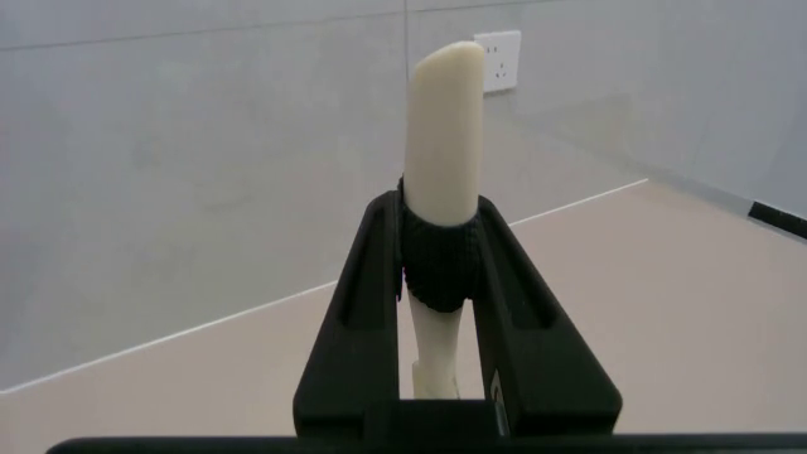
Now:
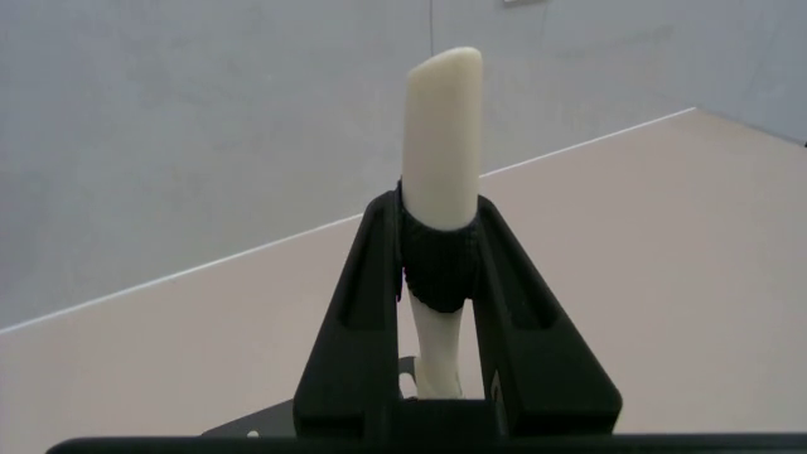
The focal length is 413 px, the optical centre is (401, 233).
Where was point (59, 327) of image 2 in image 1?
[46, 392]
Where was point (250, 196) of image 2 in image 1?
[241, 261]
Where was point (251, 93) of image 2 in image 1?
[248, 172]
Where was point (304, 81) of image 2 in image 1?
[297, 160]
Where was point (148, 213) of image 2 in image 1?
[144, 279]
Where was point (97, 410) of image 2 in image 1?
out of view
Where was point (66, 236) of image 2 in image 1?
[63, 302]
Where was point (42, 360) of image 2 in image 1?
[26, 427]
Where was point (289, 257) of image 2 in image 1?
[276, 319]
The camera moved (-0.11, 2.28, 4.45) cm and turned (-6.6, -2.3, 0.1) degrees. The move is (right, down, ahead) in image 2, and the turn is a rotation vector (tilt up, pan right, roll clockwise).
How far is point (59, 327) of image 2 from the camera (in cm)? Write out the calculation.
Same point in image 1: (46, 392)
Lens distortion: small
With the camera's turn undone = (46, 392) rotated by (6.6, 2.3, -0.1) degrees = (86, 336)
Disparity in x = 86 - 59 = 27 px
Pixels from centre = 86 - 401 = -315 px
Depth = (focal length × move right - pixels from centre × move ahead) / disparity = (413 × (-0.11) - (-315) × 4.45) / 27 = (-45.43 - (-1401.75)) / 27 = 1356.32 / 27 = 50.2 cm
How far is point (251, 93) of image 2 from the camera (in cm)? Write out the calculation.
Same point in image 1: (248, 172)
Lens distortion: small
With the camera's turn undone = (248, 172) rotated by (6.6, 2.3, -0.1) degrees = (263, 124)
Disparity in y = 124 - 93 = 31 px
Pixels from centre = 124 - 233 = -109 px
Depth = (focal length × move down - pixels from centre × move ahead) / disparity = (413 × 2.28 - (-109) × 4.45) / 31 = (941.64 - (-485.05)) / 31 = 1426.69 / 31 = 46.0 cm
